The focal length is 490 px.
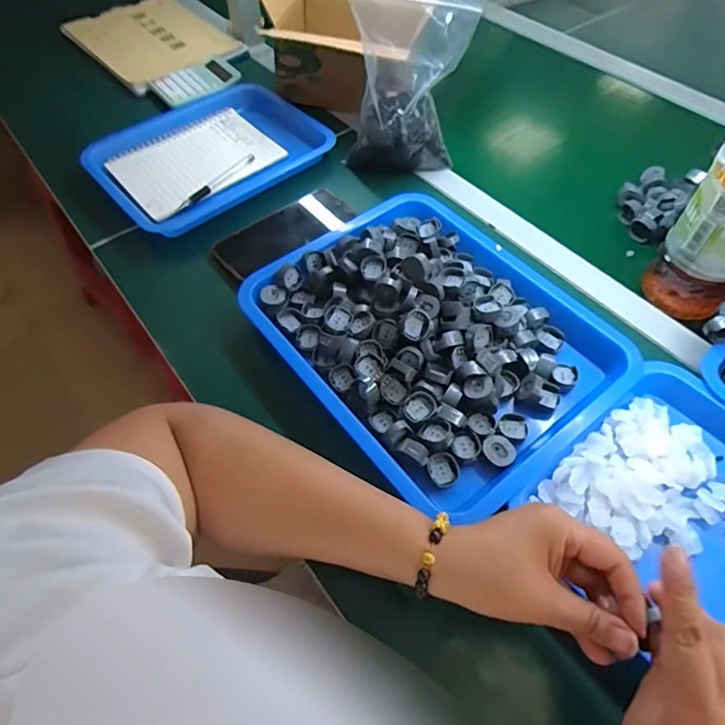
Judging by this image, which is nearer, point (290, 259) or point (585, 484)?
point (585, 484)

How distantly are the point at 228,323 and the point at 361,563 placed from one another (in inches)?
12.57

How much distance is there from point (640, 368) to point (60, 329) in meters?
1.364

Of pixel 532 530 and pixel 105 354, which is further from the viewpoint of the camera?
pixel 105 354

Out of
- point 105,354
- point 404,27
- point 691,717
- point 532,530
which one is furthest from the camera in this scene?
point 105,354

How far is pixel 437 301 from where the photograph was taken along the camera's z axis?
47.9 cm

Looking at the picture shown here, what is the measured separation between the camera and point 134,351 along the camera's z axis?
1400mm

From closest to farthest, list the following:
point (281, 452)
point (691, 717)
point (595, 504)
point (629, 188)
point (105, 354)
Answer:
point (691, 717) < point (281, 452) < point (595, 504) < point (629, 188) < point (105, 354)

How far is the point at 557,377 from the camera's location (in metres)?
0.467

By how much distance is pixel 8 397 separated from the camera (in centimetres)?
130.9

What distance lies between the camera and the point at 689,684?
0.241 metres

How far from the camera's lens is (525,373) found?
0.455 meters

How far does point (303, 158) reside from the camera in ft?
2.082

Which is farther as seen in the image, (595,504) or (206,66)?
(206,66)

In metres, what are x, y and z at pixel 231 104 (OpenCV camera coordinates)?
(-0.186, -0.366, 0.700)

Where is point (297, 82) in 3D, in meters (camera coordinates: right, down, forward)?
(-0.094, -0.399, 0.706)

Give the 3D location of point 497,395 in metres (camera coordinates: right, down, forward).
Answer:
(0.120, 0.030, 0.441)

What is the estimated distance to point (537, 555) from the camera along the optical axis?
295mm

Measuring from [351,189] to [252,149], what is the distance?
14.1 cm

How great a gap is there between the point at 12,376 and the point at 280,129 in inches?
41.40

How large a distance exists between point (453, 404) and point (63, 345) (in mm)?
1258

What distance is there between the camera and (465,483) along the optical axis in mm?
417

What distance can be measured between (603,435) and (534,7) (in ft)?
3.227
